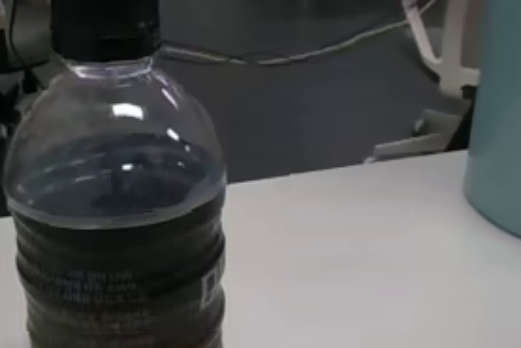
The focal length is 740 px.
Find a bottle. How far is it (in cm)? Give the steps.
Location: (121, 249)
Edges: (15, 237), (224, 237)
Span in the image = 224 − 15 = 209 px
True span ≈ 6.5 cm
Distance = focal length × true span ÷ span in the image = 740 × 6.5 ÷ 209 = 23.0 cm
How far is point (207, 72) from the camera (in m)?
3.395
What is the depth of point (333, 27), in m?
4.007
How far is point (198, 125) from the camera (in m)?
0.221
